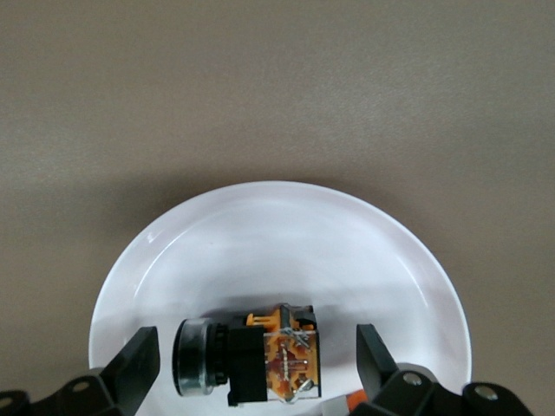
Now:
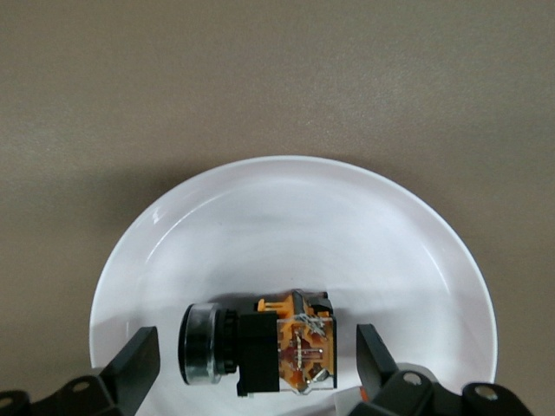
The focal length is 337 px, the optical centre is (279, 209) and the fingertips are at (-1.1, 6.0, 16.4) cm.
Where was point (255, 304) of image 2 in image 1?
[244, 319]
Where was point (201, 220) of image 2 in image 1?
[195, 239]
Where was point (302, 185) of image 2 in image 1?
[288, 207]
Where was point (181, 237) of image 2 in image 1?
[176, 255]
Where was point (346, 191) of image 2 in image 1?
[329, 211]
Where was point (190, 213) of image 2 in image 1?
[184, 233]
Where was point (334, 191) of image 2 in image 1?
[318, 211]
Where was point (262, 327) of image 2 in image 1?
[250, 340]
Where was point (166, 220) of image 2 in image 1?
[161, 239]
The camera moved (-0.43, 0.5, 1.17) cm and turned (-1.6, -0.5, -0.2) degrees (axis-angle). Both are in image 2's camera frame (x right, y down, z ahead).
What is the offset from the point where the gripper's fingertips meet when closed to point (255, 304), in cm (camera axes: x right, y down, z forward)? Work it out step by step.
Same point in image 1: (244, 319)
Lens distortion: small
Without the rotation = (244, 319) rotated by (1.6, 0.5, 0.2) degrees = (247, 308)
Shift in x = 247 - 255 = -8 px, too small to triangulate
Depth ≈ 15.8 cm
Right of the camera = (x - centre x) × depth / focal length = (255 - 279) × 15.8 / 337 = -1.1 cm
Down from the camera = (y - centre y) × depth / focal length = (304 - 209) × 15.8 / 337 = 4.5 cm
From the fingertips = (right, down, depth) - fingertips = (-1.1, 4.5, 15.8) - (-1.1, 6.0, 16.4) = (0.0, -1.5, -0.6) cm
If I closed now, would that point be between the fingertips? maybe
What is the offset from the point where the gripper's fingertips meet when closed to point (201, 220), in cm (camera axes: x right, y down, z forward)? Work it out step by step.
Same point in image 1: (195, 239)
Lens distortion: small
Without the rotation = (195, 239) rotated by (1.6, 0.5, 0.2) degrees = (198, 229)
Shift in y = 229 - 220 = 9 px, too small to triangulate
Depth ≈ 15.5 cm
Right of the camera = (x - centre x) × depth / focal length = (201 - 279) × 15.5 / 337 = -3.6 cm
Down from the camera = (y - centre y) × depth / focal length = (220 - 209) × 15.5 / 337 = 0.5 cm
From the fingertips = (right, down, depth) - fingertips = (-3.6, 0.5, 15.5) - (-1.1, 6.0, 16.4) = (-2.5, -5.5, -0.9) cm
If I closed now, would that point be between the fingertips? no
